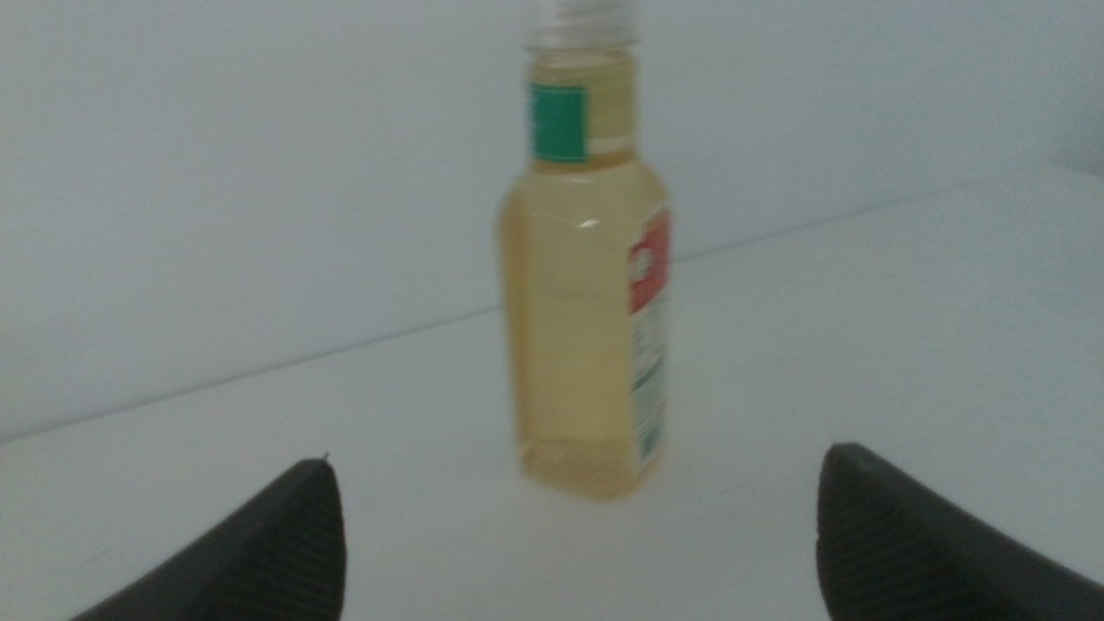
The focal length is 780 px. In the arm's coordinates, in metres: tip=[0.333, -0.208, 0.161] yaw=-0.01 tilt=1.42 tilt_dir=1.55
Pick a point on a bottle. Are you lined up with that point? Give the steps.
Bottle: pixel (587, 311)
Spot straight below the gripper: below the picture
Offset right in the picture ≈ 0.009 m
Offset up in the picture ≈ 0.162 m
Picture right, in the arm's axes = (cos(yaw), sin(yaw)) = (cos(-0.01), sin(-0.01)) = (1.000, -0.010)
Picture up, in the arm's axes = (-sin(yaw), cos(yaw)) = (0.010, 1.000)
Move = offset right × picture right + offset up × picture up = 0.009 × (1.000, -0.010) + 0.162 × (0.010, 1.000) = (0.011, 0.162) m
New position = tip + move = (0.333, -0.208) + (0.011, 0.162) = (0.344, -0.046) m
Distance to move = √(0.011² + 0.162²) = 0.162 m
Lined up (within 0.02 m)? 0.162 ≥ 0.02, so no
